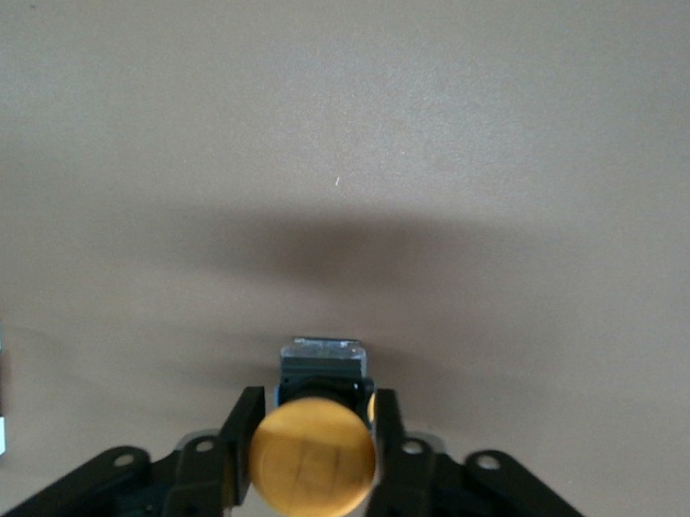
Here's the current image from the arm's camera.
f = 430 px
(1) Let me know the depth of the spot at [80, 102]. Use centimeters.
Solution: 19.2 cm
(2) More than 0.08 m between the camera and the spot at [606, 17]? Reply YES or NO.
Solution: YES
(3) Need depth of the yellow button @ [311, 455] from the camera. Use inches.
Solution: 5.0 in
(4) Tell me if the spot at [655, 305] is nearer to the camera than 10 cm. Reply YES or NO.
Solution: NO
